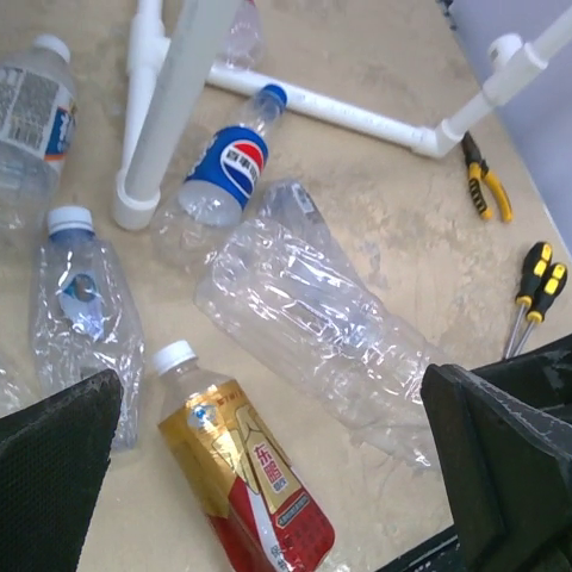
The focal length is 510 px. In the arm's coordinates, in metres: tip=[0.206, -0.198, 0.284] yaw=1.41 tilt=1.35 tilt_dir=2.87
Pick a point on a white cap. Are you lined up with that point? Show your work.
White cap: at (173, 354)
Spot straight below the gripper: (134, 485)
Offset right in the picture ~ 0.008 m
Offset up in the picture ~ 0.085 m
Picture right, in the arm's axes = (cos(yaw), sin(yaw)) = (cos(1.41), sin(1.41)) = (0.160, 0.987)
Picture up, in the arm's axes = (-sin(yaw), cos(yaw)) = (-0.987, 0.160)
Move = offset right * picture right + offset up * picture up = 0.008 * (0.160, 0.987) + 0.085 * (-0.987, 0.160) = (-0.083, 0.021) m
Target = tip + move = (0.206, -0.198) + (-0.083, 0.021) = (0.123, -0.177) m
Length of the move = sqrt((-0.083)**2 + 0.021**2) = 0.086 m
Lined up (within 0.02 m)? 0.086 >= 0.02, so no
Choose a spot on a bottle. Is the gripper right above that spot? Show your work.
Bottle: at (1, 181)
Spot straight below the gripper: (134, 485)
Offset right in the picture ~ -0.125 m
Offset up in the picture ~ 0.180 m
Picture right, in the arm's axes = (cos(yaw), sin(yaw)) = (cos(1.41), sin(1.41)) = (0.160, 0.987)
Picture up, in the arm's axes = (-sin(yaw), cos(yaw)) = (-0.987, 0.160)
Move = offset right * picture right + offset up * picture up = -0.125 * (0.160, 0.987) + 0.180 * (-0.987, 0.160) = (-0.198, -0.095) m
Target = tip + move = (0.206, -0.198) + (-0.198, -0.095) = (0.008, -0.293) m
Length of the move = sqrt((-0.198)**2 + (-0.095)**2) = 0.220 m
Lined up (within 0.02 m)? 0.220 >= 0.02, so no
